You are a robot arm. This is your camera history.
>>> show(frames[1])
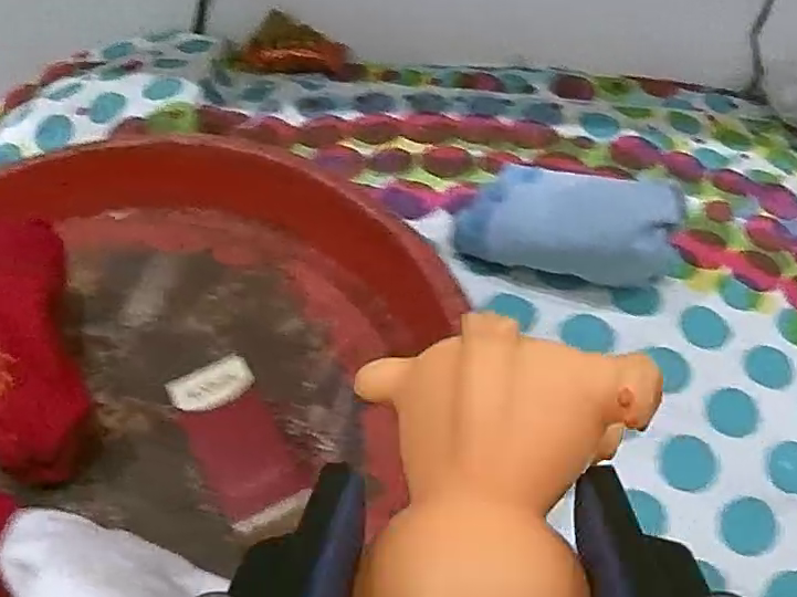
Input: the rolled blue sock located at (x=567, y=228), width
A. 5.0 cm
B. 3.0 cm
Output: A
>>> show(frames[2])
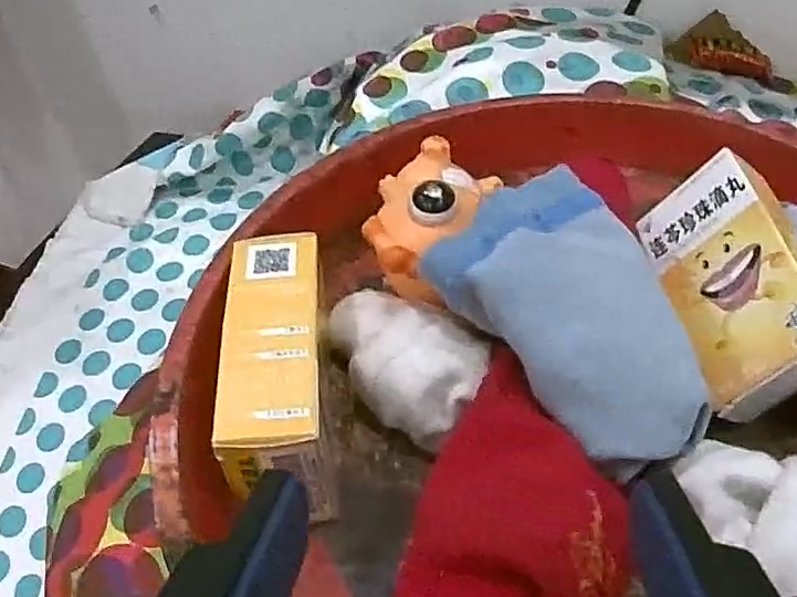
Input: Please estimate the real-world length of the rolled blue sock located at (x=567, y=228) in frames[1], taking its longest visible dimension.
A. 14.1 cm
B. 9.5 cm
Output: B
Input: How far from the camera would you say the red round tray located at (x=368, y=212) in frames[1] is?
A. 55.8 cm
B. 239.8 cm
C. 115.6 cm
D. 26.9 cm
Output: D
